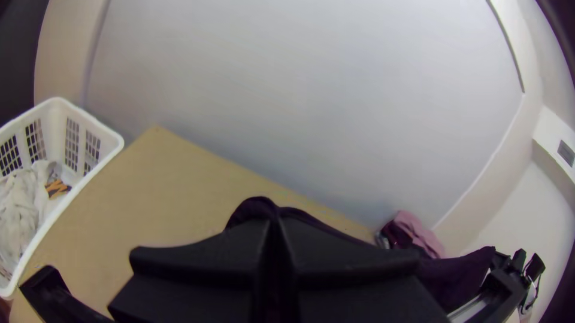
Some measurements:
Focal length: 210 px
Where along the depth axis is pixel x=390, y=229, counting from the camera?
About 66.1 centimetres.
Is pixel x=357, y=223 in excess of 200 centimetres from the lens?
Nope.
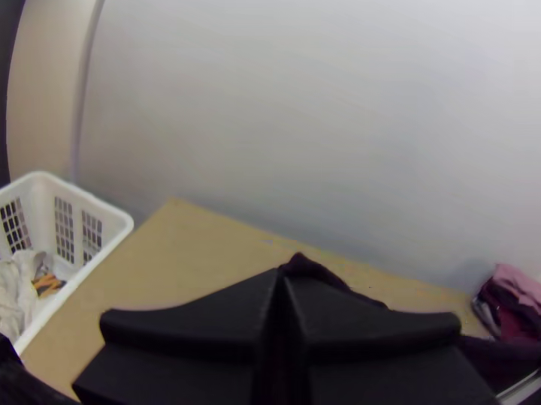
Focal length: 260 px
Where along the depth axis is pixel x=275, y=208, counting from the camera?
About 66.6 centimetres.
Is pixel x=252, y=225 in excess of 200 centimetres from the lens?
Nope.
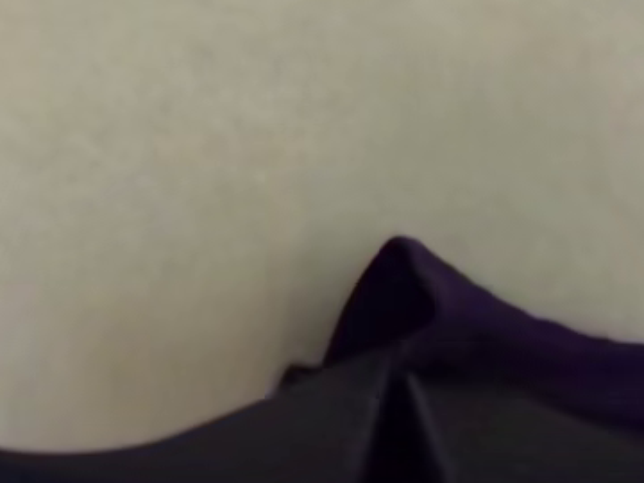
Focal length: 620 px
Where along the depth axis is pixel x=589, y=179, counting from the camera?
About 21.6 centimetres.
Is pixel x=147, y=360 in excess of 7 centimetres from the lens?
Yep.
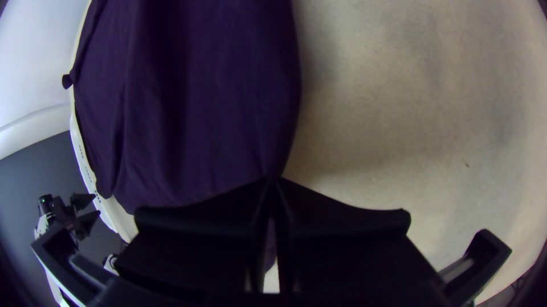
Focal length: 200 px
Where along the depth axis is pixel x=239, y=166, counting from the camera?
About 11.6 centimetres.
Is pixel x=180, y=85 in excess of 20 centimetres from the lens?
Nope.
